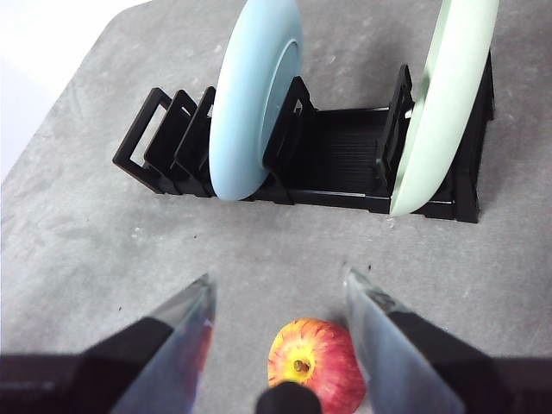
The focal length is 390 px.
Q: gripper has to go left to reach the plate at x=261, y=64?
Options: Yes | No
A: Yes
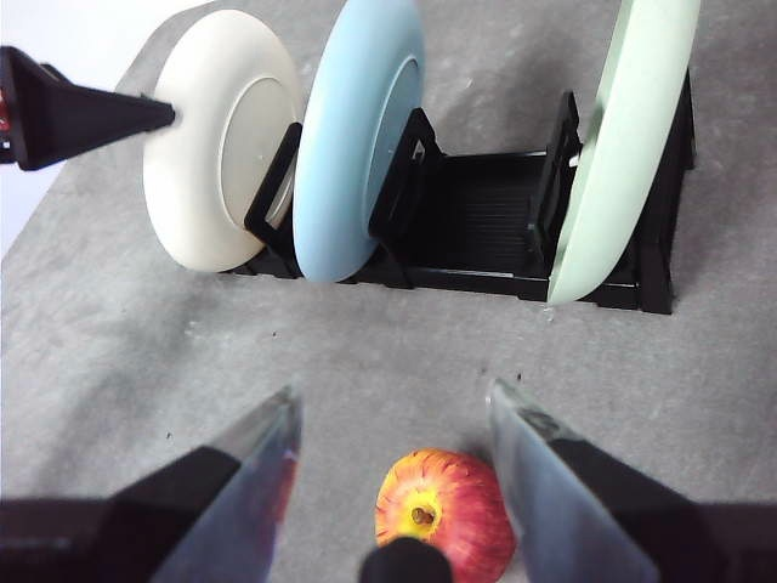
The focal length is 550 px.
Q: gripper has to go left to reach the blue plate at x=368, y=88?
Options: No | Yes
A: Yes
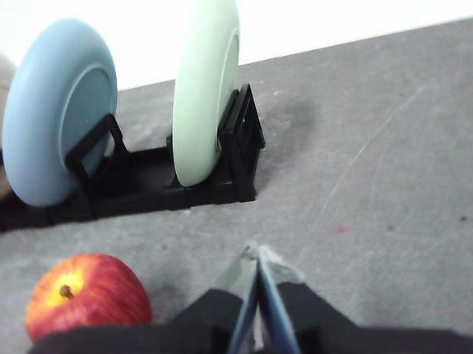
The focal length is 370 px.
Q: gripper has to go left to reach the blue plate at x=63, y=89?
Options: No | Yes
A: Yes
